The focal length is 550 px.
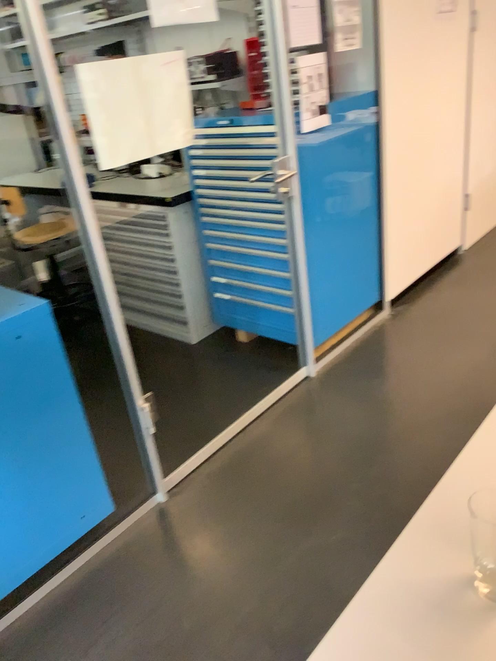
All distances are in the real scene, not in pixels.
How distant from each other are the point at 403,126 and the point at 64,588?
8.90 ft

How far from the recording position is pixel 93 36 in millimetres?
3861

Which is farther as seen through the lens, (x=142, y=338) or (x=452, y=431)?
(x=142, y=338)

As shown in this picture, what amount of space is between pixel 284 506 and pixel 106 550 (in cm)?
65

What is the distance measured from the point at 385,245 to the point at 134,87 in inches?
71.9

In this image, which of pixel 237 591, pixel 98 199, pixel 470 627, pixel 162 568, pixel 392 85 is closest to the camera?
pixel 470 627

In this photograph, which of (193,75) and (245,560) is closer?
(245,560)

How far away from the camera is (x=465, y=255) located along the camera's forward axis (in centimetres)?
395

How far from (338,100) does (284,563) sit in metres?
2.02

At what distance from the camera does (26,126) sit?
4.28m

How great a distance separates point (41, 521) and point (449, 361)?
6.51 ft

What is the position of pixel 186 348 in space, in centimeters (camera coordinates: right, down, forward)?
(-36, 15, 327)

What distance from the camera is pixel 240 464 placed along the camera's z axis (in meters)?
2.27

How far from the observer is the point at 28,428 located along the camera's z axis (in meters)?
1.70

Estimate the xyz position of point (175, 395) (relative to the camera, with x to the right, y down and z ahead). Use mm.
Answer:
(-367, 370, 2830)

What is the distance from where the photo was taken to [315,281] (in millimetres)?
2732

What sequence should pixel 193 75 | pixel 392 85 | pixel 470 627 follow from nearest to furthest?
pixel 470 627, pixel 392 85, pixel 193 75

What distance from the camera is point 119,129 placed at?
1695 mm

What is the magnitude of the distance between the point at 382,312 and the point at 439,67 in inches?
57.4

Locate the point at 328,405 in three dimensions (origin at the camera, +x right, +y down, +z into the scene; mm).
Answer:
(382, 386, 2576)

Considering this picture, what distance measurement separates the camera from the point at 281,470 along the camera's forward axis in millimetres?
2209

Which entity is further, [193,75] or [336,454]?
[193,75]

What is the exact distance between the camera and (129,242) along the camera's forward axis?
3396 millimetres
